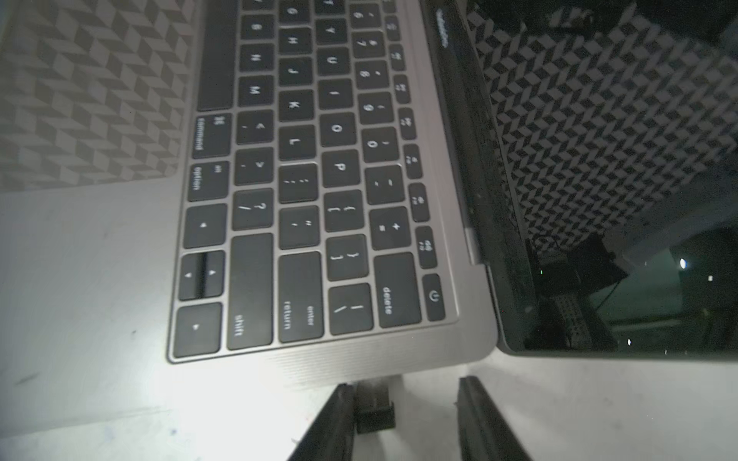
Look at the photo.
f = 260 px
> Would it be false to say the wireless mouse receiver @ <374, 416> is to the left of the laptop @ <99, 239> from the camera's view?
yes
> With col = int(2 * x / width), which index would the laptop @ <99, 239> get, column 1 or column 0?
column 0
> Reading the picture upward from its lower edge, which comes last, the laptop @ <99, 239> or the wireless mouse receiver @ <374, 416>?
the laptop
